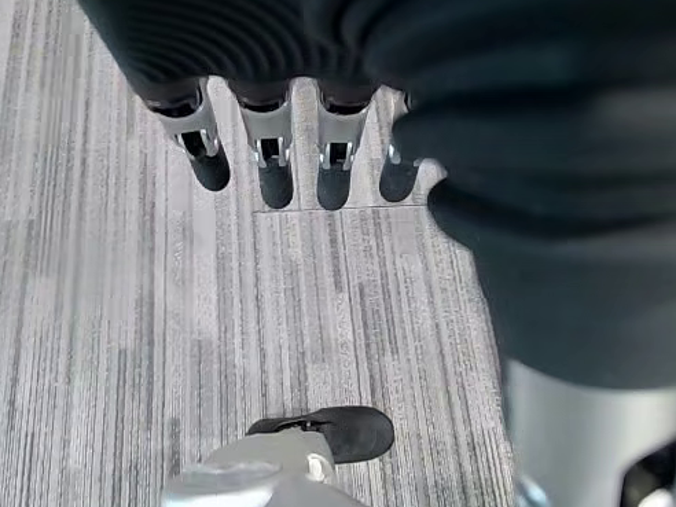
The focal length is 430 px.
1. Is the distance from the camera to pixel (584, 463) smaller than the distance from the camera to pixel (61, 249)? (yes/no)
Yes
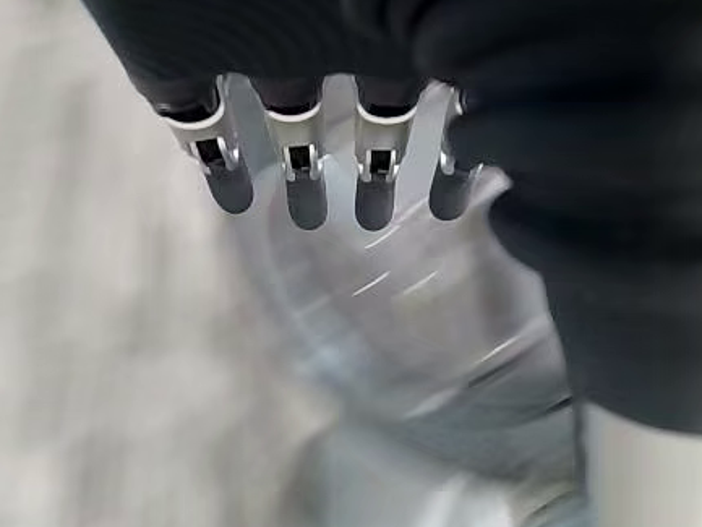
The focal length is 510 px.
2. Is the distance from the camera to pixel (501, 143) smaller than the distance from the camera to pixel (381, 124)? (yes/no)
Yes
